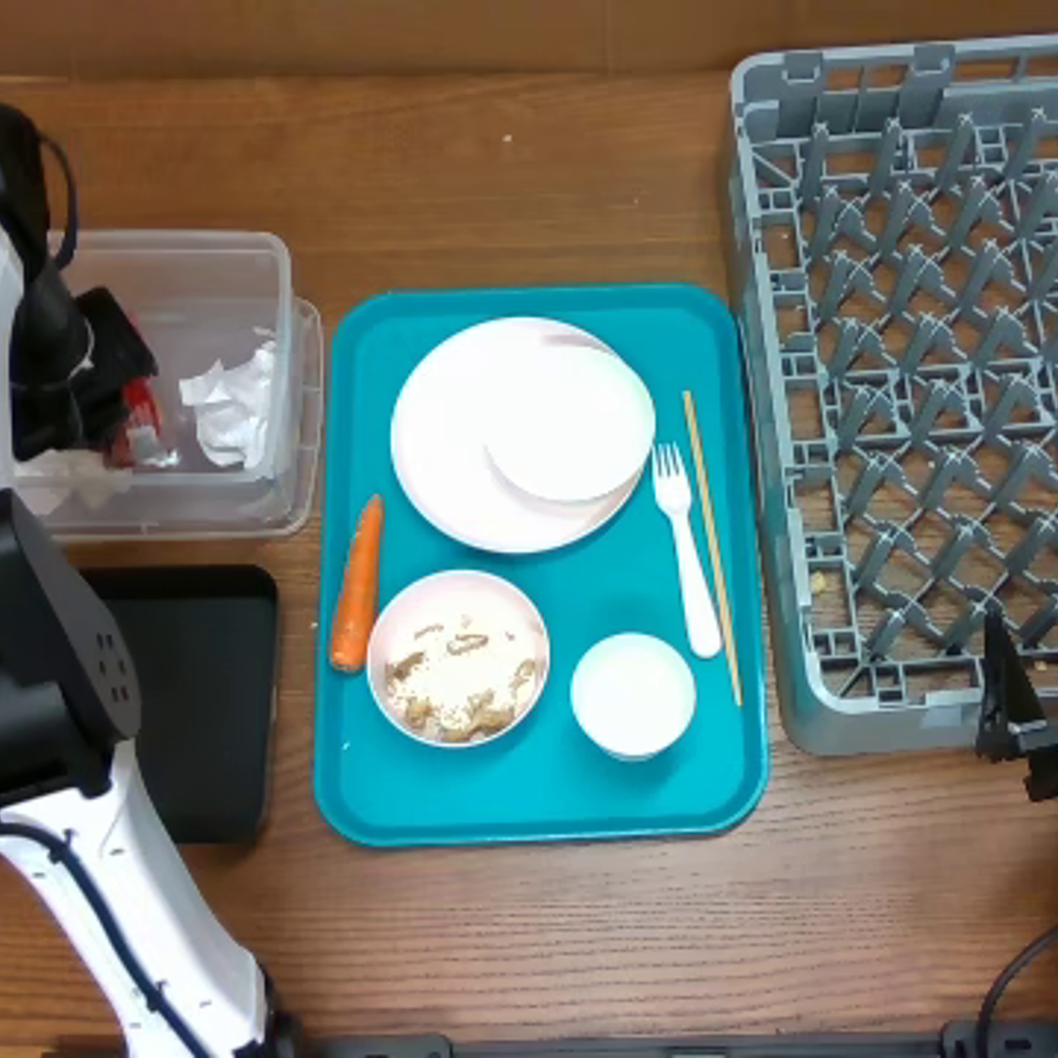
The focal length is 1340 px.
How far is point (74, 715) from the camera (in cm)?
53.4
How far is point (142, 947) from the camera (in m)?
0.610
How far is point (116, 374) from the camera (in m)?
0.778
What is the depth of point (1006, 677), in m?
0.709
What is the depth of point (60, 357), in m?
0.733
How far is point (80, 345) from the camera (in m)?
0.746
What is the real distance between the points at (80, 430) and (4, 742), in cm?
30.2
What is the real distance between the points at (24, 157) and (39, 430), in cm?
15.1
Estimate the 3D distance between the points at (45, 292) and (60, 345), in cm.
4.2
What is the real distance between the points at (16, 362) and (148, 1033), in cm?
35.4
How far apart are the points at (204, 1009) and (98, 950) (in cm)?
6.6
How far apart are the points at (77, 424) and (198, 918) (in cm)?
30.0
